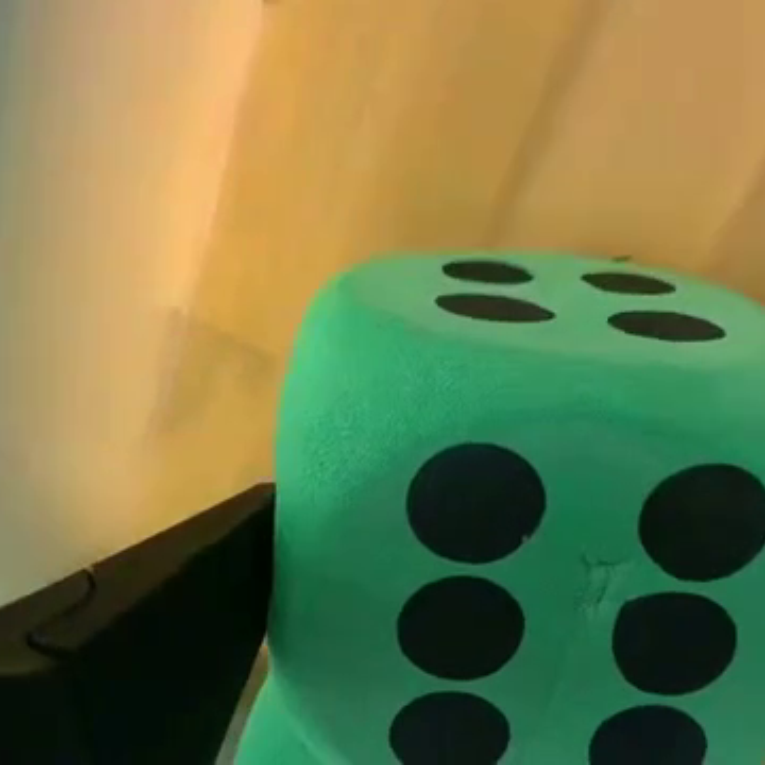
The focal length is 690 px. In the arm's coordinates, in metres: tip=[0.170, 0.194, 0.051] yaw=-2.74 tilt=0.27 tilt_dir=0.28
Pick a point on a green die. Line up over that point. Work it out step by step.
Green die: at (559, 521)
Where the gripper would land: (541, 508)
Gap right in the image ≈ 0.007 m
Gap up in the image ≈ 0.013 m
Image right, in the arm's axes = (cos(yaw), sin(yaw)) = (cos(-2.74), sin(-2.74)) = (-0.920, -0.391)
Image up, in the arm's axes = (-sin(yaw), cos(yaw)) = (0.391, -0.920)
Move = gap right × image right + gap up × image up = 0.007 × (-0.920, -0.391) + 0.013 × (0.391, -0.920) = (-0.001, -0.015) m
Goal = tip + move = (0.170, 0.194) + (-0.001, -0.015) = (0.169, 0.179) m
Distance to move = √((-0.001)² + (-0.015)²) = 0.015 m
Already lined up (within 0.02 m)? 0.015 < 0.02, so yes
